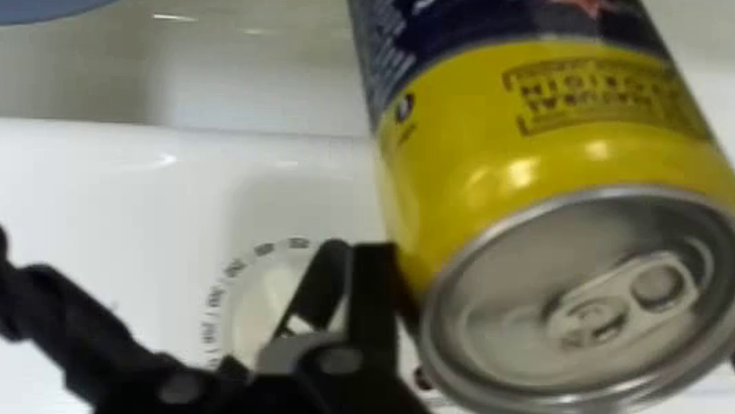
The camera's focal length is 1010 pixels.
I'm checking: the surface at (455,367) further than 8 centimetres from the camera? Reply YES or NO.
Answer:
YES
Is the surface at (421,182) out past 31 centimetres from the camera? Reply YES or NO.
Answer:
NO
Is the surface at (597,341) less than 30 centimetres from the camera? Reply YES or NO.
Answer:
YES
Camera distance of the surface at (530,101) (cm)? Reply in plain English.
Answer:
The surface at (530,101) has a depth from the camera of 14.6 centimetres.
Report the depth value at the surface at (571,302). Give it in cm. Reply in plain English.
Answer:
As far as I can tell, the surface at (571,302) is 15.0 centimetres from the camera.
